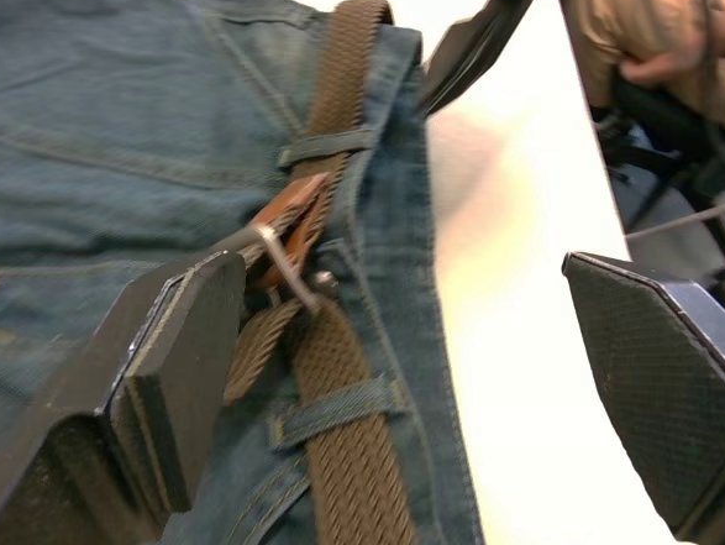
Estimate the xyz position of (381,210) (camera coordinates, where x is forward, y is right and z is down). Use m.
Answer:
(0.255, 0.009, -0.032)

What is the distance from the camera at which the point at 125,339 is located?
0.064m

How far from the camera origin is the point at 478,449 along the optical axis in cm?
21.7

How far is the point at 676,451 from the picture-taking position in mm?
70

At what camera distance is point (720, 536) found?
0.208 ft

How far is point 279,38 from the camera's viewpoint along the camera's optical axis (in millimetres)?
308

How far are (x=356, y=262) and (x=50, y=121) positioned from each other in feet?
0.572

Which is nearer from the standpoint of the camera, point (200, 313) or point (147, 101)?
point (200, 313)

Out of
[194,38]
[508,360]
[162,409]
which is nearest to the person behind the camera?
[162,409]

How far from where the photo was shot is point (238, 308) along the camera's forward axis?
0.094 meters

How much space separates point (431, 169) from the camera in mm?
301

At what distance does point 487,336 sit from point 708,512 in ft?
0.603

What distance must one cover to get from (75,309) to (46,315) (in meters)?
0.011

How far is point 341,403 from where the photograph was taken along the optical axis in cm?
18.9

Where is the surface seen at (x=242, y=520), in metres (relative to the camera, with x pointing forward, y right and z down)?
(0.170, -0.042, 0.086)

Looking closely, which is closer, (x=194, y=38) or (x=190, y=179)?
(x=190, y=179)

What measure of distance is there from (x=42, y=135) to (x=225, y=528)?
206mm

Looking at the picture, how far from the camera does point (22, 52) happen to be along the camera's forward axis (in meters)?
0.256

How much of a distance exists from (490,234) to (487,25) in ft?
0.374

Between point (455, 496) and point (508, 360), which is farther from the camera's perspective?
point (508, 360)

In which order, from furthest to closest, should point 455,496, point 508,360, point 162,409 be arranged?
point 508,360, point 455,496, point 162,409

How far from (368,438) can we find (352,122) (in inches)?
6.03

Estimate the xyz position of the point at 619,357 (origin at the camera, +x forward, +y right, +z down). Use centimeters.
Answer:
(8.3, 4.4, 1.4)
